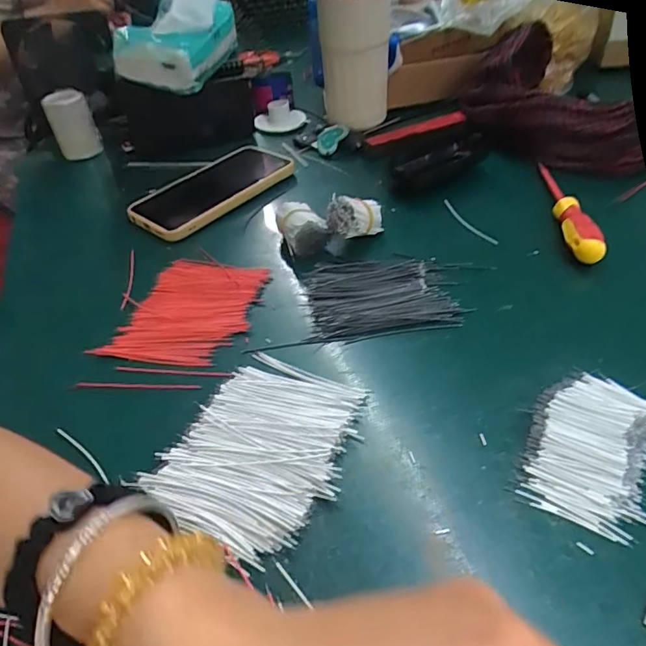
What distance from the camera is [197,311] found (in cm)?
37.1

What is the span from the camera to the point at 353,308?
362 millimetres

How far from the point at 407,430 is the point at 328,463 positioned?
0.05 meters

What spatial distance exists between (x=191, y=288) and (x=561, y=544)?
0.30 meters

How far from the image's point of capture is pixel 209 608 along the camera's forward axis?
0.466 ft

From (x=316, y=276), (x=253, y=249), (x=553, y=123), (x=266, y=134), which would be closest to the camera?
(x=316, y=276)

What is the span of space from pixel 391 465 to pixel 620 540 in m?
0.11

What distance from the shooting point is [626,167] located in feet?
1.63

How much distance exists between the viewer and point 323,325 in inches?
13.98

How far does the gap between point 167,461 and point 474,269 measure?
27.2cm

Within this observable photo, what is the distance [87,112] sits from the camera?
556 mm

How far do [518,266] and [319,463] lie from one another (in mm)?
247

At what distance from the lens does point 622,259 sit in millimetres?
410

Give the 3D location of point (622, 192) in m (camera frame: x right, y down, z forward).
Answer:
(0.295, -0.128, 0.483)

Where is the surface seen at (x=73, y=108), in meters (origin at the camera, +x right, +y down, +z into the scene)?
(-0.277, -0.239, 0.545)

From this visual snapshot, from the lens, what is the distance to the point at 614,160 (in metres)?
0.50

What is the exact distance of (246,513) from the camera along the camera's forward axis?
0.824ft

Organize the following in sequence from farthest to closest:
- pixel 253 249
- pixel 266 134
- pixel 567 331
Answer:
pixel 266 134 > pixel 253 249 > pixel 567 331

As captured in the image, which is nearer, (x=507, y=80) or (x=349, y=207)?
(x=349, y=207)

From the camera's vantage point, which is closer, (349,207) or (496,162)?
(349,207)

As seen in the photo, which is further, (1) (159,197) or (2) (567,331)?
(1) (159,197)

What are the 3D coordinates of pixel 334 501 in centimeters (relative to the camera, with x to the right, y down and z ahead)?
(0.6, 9.3, 25.5)

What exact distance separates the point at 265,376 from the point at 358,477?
0.09 m
